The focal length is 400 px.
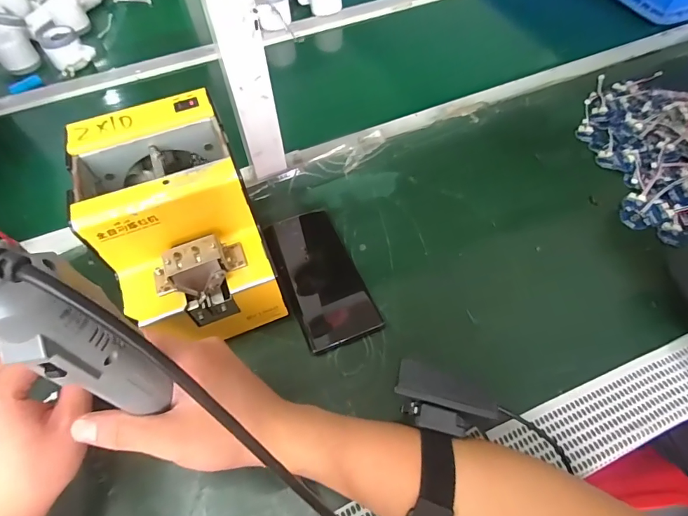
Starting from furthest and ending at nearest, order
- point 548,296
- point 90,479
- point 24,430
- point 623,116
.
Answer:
point 623,116, point 548,296, point 90,479, point 24,430

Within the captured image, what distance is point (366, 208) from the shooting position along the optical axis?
472mm

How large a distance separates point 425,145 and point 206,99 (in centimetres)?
28.6

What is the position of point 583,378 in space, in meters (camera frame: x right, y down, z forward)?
(0.213, 0.107, 0.353)

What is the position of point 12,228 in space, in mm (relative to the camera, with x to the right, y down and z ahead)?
(-510, -46, 613)

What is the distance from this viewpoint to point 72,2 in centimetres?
73.1

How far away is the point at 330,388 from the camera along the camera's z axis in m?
0.350

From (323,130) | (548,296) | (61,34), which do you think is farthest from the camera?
(323,130)

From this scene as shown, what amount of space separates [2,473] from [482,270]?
412 millimetres

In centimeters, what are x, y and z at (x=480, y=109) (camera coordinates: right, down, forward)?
(18.6, -20.3, 54.3)

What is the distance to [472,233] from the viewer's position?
1.451 feet

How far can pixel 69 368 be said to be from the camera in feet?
0.574

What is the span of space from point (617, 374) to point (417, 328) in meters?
0.177

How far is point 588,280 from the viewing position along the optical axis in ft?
1.322

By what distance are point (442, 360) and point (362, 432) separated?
12.9cm

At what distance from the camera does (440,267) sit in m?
0.423

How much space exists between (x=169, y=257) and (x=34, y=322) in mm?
162

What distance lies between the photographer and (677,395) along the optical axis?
338mm

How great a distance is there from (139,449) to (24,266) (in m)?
0.158

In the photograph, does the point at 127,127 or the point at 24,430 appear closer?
the point at 24,430

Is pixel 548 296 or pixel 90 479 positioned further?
pixel 548 296

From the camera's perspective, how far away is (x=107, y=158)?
34.0 centimetres

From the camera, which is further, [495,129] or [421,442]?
[495,129]
